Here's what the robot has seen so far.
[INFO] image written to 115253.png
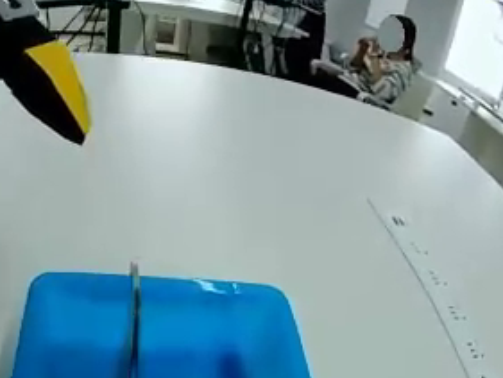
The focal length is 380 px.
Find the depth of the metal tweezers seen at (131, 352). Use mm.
174
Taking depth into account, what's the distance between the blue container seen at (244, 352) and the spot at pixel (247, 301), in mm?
33
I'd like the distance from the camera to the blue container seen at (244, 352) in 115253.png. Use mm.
191
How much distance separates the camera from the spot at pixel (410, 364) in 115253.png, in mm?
243
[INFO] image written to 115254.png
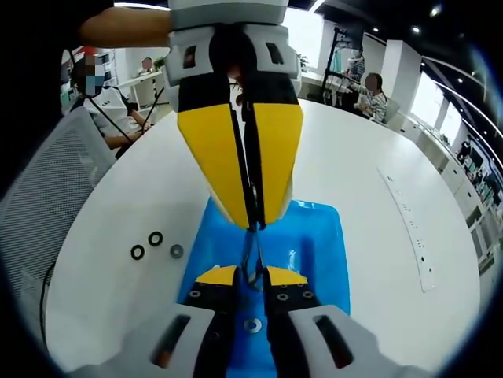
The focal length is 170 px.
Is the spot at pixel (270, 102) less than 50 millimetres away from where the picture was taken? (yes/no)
no
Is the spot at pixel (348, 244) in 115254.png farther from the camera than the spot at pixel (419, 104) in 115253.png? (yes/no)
no
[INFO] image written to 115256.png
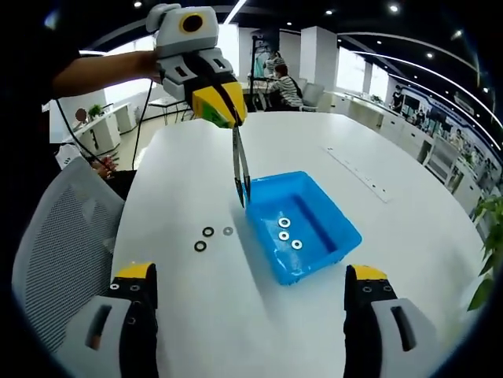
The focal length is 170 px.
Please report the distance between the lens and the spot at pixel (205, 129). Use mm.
611
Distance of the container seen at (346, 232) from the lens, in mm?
203
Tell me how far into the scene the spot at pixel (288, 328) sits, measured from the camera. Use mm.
144
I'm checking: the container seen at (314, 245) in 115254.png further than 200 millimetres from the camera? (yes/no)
no
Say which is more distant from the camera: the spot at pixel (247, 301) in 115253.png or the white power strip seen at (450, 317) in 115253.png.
white power strip seen at (450, 317) in 115253.png
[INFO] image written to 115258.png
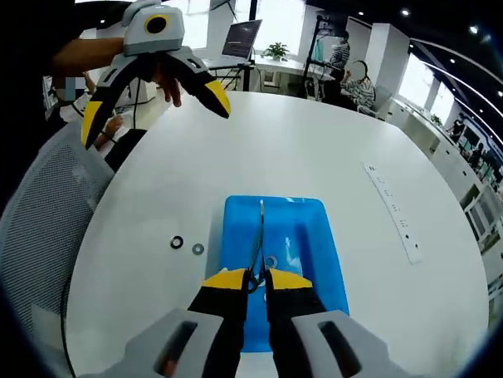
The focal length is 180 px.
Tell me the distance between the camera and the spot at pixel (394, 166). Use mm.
403
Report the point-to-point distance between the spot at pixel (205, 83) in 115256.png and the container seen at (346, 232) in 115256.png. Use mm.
251
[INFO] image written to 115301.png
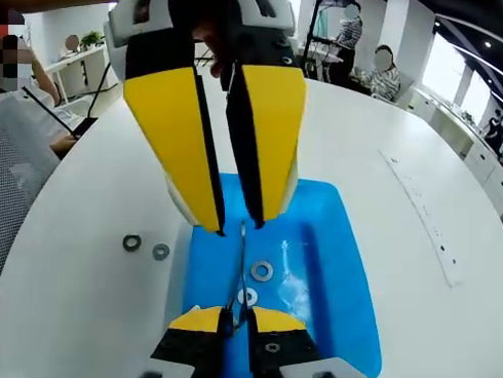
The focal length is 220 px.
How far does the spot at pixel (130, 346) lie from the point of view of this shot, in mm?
113
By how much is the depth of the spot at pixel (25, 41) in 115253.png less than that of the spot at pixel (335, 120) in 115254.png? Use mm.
346
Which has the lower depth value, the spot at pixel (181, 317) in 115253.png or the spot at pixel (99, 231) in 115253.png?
spot at pixel (181, 317) in 115253.png
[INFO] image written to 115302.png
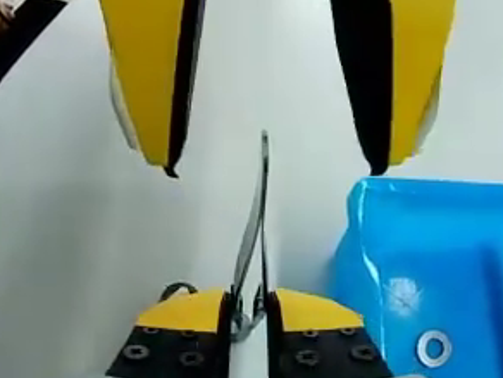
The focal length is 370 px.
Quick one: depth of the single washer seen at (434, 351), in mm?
150
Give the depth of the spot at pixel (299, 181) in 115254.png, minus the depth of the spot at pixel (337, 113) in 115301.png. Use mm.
-234
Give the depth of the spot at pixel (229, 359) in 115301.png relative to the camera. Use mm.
119
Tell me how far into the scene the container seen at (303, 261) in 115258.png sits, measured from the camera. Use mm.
205
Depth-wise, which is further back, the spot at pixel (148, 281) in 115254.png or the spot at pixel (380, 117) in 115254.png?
spot at pixel (380, 117) in 115254.png
